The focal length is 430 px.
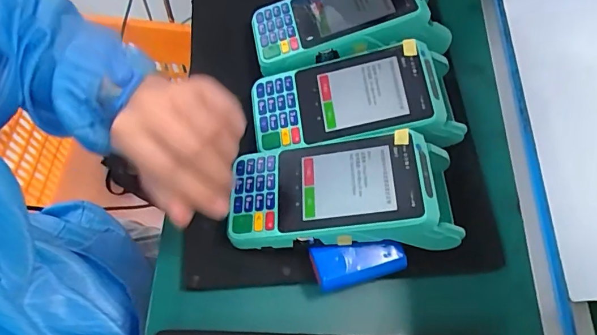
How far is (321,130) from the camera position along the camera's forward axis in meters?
0.344

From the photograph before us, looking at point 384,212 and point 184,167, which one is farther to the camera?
point 384,212

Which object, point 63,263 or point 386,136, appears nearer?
point 386,136

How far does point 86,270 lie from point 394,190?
29.7cm

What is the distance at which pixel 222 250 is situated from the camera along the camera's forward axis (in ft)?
1.097

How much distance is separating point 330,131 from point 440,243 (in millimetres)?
116

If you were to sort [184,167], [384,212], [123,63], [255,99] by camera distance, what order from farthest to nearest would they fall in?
[255,99] > [123,63] > [384,212] > [184,167]

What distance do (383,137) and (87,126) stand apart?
0.228 m

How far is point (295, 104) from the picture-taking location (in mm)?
354

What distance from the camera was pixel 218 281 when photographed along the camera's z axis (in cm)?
32.7

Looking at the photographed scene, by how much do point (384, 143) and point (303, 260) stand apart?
0.348 ft

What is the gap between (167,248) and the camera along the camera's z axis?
13.00 inches

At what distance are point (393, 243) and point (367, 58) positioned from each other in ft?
0.487

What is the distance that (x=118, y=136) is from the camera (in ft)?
0.868

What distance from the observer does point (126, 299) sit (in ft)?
1.372

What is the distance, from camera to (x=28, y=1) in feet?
1.171

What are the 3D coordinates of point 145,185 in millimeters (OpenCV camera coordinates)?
(-94, 11, 266)

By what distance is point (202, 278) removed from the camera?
0.325 m

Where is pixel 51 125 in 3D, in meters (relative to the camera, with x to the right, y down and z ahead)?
(-0.219, -0.037, 0.385)

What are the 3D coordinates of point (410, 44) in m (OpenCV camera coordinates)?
(0.088, -0.096, 0.340)

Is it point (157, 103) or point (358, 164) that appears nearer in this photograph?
point (157, 103)

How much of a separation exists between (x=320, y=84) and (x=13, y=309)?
0.268m

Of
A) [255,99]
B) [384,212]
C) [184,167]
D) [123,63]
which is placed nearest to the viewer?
[184,167]
